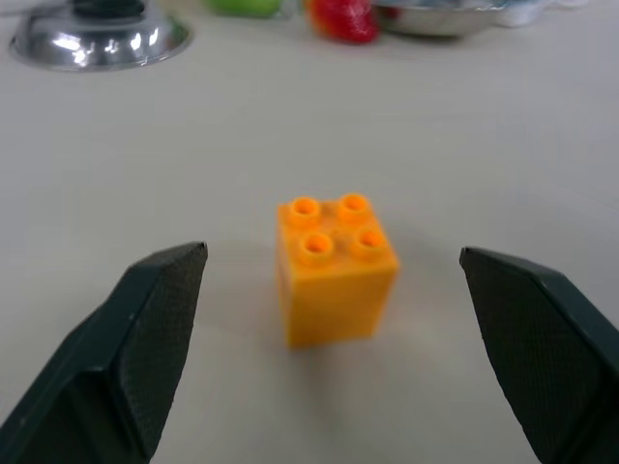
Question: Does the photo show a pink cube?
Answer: no

Question: please estimate depth for the orange cube
Write 'none' for anything that's not in the picture.
Answer: The depth of the orange cube is 4.5 inches.

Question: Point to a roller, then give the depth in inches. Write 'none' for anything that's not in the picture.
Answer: none

Question: Camera distance of the surface at 138,279?
Answer: The surface at 138,279 is at a depth of 2.8 inches.

